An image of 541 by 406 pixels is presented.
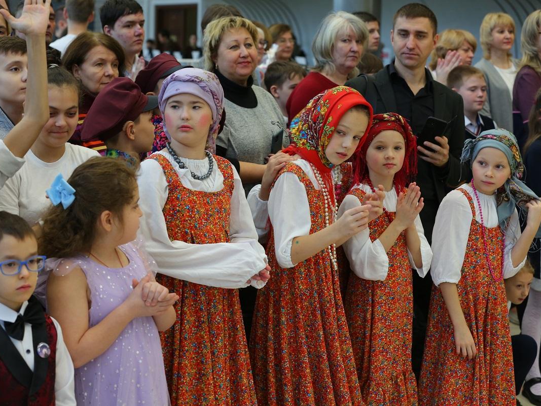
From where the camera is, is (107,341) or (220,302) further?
(220,302)

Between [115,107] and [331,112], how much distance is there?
0.83m

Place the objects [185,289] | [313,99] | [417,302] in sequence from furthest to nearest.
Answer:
[417,302], [313,99], [185,289]

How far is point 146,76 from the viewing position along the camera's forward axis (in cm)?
313

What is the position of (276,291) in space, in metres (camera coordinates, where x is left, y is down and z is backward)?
(-0.02, 0.35, -2.62)

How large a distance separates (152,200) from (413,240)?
47.3 inches

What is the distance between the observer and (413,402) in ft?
9.41

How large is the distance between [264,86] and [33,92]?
299 cm

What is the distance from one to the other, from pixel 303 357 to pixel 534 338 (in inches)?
69.7

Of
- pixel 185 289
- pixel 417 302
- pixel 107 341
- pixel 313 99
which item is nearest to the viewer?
pixel 107 341

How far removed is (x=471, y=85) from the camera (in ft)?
13.8

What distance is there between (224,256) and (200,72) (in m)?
0.67

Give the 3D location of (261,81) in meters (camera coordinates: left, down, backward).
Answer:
(0.07, -0.97, -5.37)

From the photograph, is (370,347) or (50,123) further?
(370,347)

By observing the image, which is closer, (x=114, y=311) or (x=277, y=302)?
(x=114, y=311)

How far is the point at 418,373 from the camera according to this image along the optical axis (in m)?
3.21

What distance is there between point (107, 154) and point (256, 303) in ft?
2.74

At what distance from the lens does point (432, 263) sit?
2.96 meters

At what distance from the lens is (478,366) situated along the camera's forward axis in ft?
9.58

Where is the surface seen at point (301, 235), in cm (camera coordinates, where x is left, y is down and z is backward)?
(-12, 12, -250)

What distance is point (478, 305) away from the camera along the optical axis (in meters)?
2.94

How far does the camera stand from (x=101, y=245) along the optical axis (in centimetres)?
205

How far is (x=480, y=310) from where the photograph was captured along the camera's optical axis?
2.94 metres
